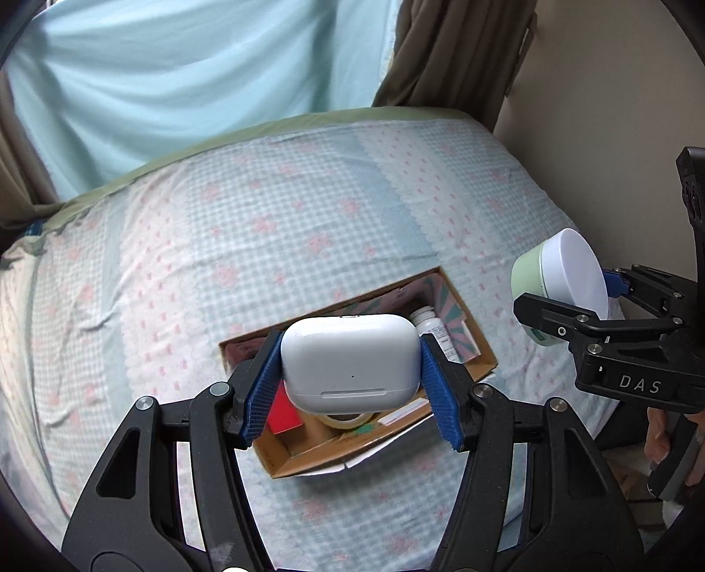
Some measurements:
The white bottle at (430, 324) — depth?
38.6 centimetres.
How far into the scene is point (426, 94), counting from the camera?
74.7 centimetres.
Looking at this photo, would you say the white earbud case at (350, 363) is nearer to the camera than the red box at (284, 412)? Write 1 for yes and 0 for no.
1
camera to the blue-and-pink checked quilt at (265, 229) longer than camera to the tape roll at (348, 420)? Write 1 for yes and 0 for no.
1
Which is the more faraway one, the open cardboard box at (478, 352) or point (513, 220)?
Point (513, 220).
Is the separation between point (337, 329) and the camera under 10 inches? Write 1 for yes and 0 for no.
1
